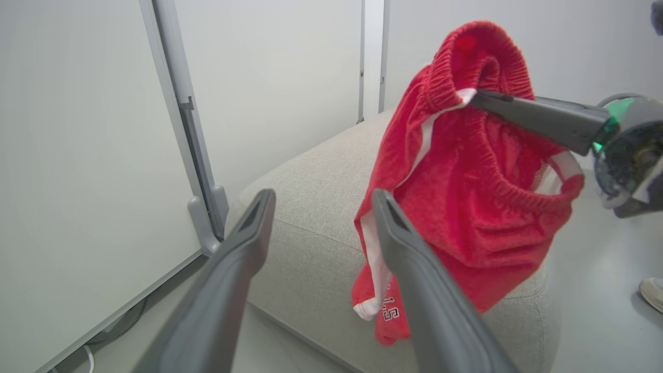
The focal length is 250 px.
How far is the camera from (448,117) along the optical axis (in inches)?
7.07

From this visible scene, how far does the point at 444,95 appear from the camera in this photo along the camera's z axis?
0.150m

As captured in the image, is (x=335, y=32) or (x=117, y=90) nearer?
(x=117, y=90)

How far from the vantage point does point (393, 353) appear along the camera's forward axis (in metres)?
0.338

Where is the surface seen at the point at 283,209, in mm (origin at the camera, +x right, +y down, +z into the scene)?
(-84, 53, 435)

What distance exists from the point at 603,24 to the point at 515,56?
108.0 centimetres

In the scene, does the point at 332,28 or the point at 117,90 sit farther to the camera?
the point at 332,28

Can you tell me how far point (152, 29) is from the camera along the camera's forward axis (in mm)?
516

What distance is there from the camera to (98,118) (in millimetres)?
467

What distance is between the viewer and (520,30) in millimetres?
921

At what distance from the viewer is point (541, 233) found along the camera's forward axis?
160 mm

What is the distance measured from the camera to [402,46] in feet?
4.028

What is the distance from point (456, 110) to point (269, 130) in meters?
0.787

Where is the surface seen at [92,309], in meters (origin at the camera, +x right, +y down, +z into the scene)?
(-0.510, 0.279, 0.510)

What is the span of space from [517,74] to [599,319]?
0.723 meters

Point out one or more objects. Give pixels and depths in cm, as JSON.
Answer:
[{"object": "garment", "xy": [466, 182], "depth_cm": 18.3}]

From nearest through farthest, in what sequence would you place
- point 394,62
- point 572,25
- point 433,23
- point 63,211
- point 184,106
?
1. point 63,211
2. point 184,106
3. point 572,25
4. point 433,23
5. point 394,62

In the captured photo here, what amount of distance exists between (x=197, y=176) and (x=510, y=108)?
2.379 feet
